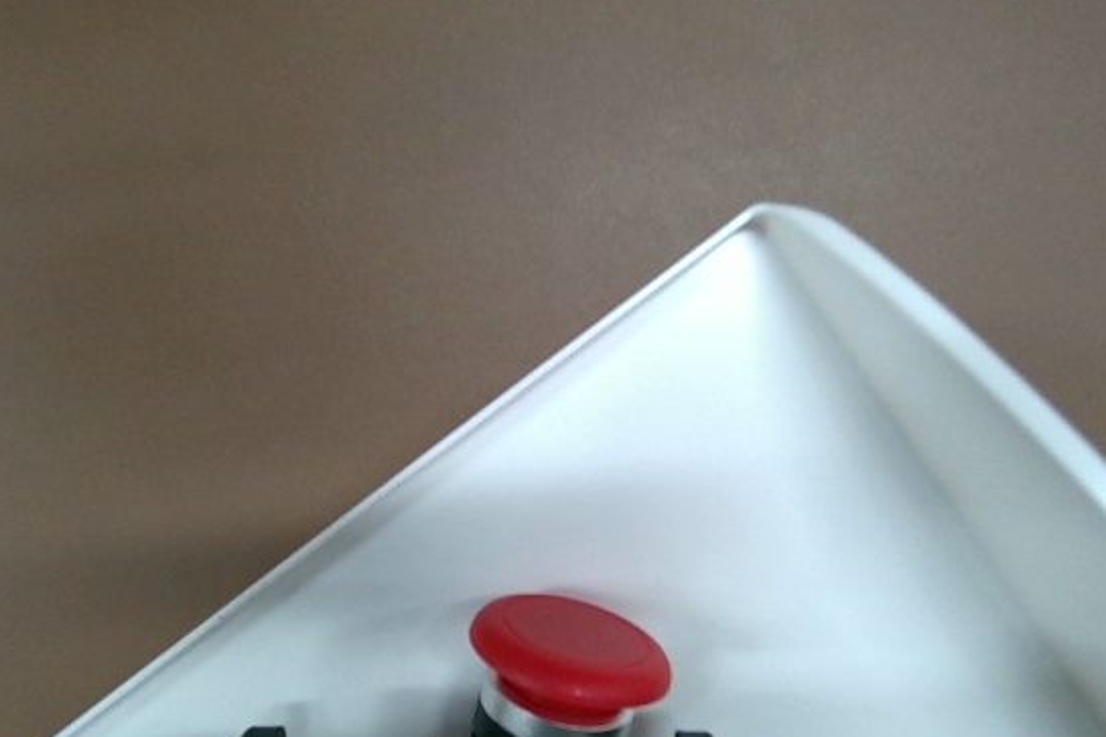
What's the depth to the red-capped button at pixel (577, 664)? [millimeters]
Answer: The red-capped button at pixel (577, 664) sits about 140 millimeters away.
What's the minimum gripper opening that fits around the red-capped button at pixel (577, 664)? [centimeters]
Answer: 3.7 centimeters or so.
